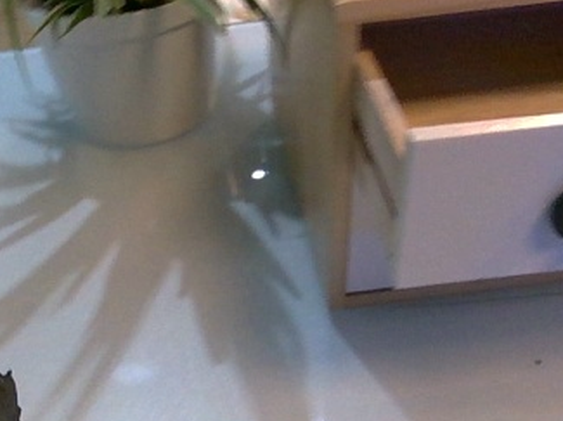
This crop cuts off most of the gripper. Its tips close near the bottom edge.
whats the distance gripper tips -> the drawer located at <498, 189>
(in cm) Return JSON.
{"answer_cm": 19.9}
